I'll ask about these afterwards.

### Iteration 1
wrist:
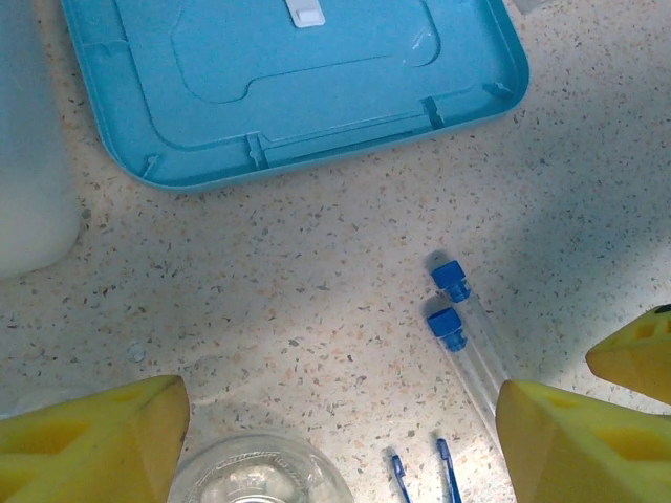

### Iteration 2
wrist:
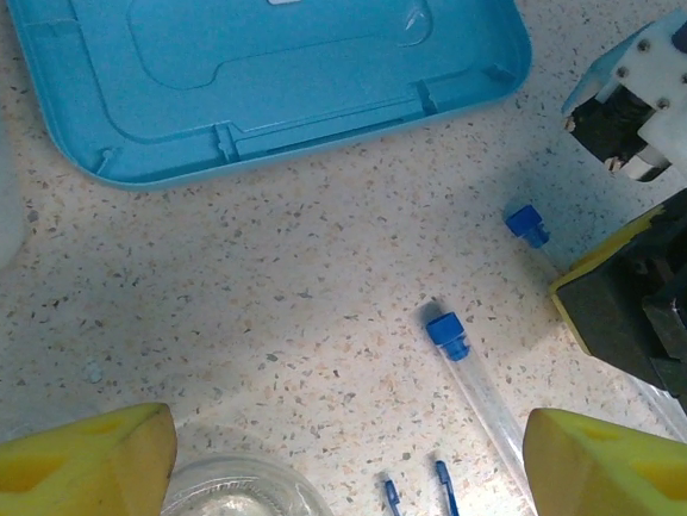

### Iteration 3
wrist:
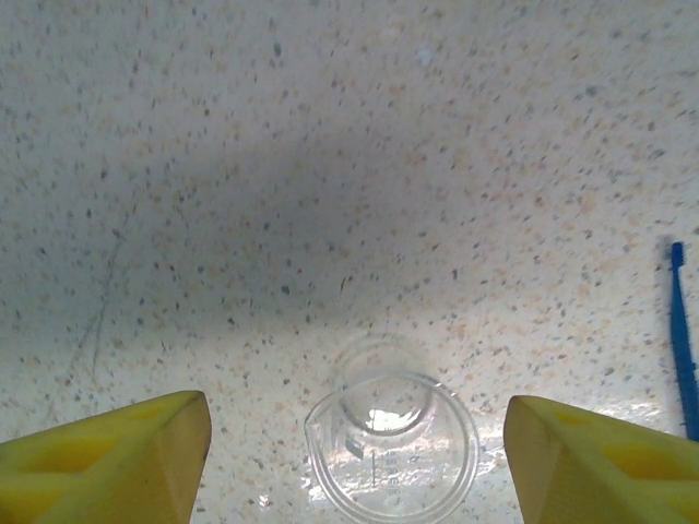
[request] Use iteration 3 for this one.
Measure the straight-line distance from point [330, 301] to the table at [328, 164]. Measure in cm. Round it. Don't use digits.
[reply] six centimetres
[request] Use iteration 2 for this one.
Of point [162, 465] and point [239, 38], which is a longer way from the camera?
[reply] point [239, 38]
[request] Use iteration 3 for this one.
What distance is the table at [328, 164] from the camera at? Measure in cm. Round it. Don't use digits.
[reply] eighteen centimetres
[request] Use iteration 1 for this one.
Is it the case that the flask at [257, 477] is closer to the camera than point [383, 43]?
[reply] yep
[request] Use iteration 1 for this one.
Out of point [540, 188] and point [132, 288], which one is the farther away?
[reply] point [540, 188]
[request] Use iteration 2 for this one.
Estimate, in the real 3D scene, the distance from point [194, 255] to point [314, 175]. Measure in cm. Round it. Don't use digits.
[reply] seven centimetres
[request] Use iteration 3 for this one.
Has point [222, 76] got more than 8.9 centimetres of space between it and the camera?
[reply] yep
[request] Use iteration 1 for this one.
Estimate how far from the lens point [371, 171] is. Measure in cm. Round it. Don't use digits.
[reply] twenty-three centimetres
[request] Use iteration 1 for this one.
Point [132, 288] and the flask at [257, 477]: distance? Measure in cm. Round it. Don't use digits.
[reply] ten centimetres
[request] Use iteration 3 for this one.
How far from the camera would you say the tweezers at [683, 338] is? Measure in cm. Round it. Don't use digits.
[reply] eighteen centimetres
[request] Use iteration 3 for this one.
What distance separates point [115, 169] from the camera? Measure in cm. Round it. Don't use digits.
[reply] nineteen centimetres
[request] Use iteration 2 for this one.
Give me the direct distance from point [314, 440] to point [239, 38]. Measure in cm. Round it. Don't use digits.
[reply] nineteen centimetres
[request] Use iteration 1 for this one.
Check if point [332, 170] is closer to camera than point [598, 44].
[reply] yep
